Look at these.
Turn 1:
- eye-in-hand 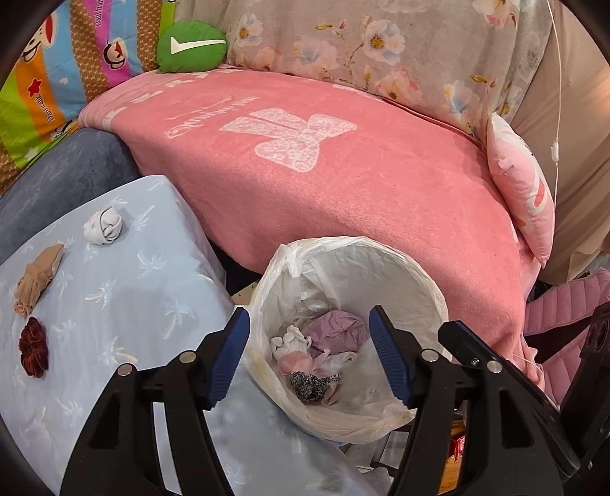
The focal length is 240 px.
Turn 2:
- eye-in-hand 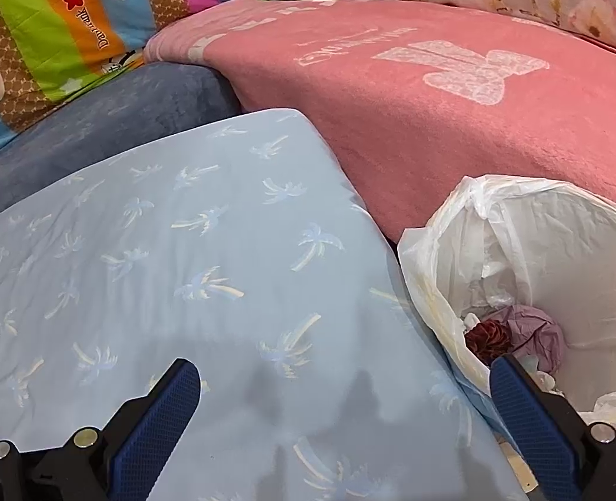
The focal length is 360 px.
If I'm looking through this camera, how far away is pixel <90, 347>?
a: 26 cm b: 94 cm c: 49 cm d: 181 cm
a: 26 cm
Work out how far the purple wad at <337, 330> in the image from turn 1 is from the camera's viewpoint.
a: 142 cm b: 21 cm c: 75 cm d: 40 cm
d: 40 cm
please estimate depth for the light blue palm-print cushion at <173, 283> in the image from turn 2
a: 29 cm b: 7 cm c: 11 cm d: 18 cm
a: 29 cm
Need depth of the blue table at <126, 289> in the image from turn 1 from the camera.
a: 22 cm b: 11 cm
a: 22 cm
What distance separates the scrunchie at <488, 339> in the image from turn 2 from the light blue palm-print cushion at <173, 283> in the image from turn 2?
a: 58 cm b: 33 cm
b: 33 cm
